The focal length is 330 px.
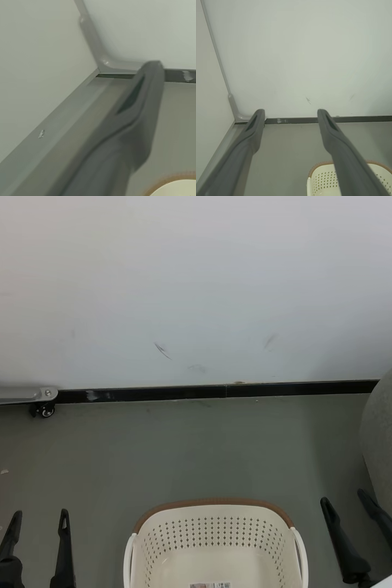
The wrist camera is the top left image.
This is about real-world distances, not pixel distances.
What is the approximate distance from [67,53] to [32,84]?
0.152 m

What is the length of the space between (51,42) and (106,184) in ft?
3.231

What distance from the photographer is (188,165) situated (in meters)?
0.789

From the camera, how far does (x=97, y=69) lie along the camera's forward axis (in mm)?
1177

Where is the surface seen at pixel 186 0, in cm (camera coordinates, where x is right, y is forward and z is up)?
(22.7, 86.3, 26.0)

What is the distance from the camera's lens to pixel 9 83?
37.50 inches

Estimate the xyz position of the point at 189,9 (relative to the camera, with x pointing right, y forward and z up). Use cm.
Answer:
(23.8, 87.6, 24.0)

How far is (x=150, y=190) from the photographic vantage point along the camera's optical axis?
0.567 m

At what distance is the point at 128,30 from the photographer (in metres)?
1.066

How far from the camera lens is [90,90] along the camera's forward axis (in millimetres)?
1164

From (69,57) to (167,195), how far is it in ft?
2.021

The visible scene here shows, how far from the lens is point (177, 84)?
1.058m

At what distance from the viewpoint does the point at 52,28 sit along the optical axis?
1.042 meters

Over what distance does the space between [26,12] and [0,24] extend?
84 mm

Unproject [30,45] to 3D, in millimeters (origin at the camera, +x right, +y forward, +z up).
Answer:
(-171, 991, 141)

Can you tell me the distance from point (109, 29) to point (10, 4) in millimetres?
299

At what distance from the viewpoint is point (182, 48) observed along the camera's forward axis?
0.978 meters
